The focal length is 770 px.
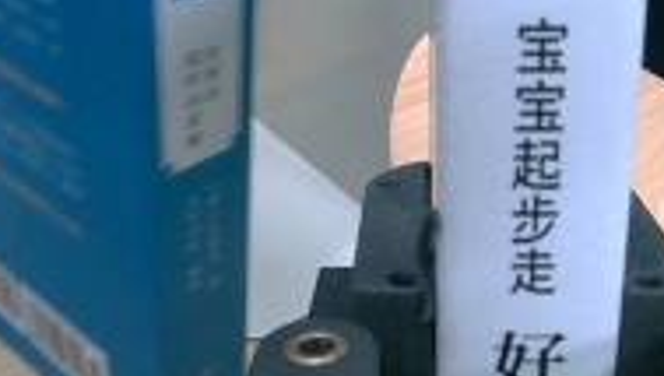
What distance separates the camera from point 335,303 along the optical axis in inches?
3.35

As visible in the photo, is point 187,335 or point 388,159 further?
point 388,159

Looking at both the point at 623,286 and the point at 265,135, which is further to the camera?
the point at 265,135

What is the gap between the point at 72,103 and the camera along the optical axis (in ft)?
0.524

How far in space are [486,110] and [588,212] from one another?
0.55 inches

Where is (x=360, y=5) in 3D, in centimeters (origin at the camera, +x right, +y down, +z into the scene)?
(1.2, -7.1, 29.7)

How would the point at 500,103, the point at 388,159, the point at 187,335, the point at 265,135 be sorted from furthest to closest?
1. the point at 265,135
2. the point at 388,159
3. the point at 187,335
4. the point at 500,103

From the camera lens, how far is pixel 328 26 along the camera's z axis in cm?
31.6

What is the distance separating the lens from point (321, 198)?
34.4 cm

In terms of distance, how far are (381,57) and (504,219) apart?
23.3cm

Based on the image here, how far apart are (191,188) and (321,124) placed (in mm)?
181

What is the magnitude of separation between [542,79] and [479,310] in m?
0.024

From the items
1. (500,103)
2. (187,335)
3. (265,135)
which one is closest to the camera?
(500,103)

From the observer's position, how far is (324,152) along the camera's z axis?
1.145 feet

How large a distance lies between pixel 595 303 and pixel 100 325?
0.158 meters

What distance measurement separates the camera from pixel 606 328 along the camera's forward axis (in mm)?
74

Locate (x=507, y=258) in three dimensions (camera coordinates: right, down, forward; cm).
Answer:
(1.7, 0.7, 7.3)

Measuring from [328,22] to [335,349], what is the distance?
255mm

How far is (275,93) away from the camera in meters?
0.363

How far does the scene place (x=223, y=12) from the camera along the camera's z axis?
14.7 centimetres

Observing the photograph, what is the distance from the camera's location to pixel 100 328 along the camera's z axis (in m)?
0.205

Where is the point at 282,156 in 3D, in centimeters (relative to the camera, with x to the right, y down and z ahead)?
(-2.2, -1.5, 36.5)

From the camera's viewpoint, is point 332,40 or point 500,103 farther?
point 332,40
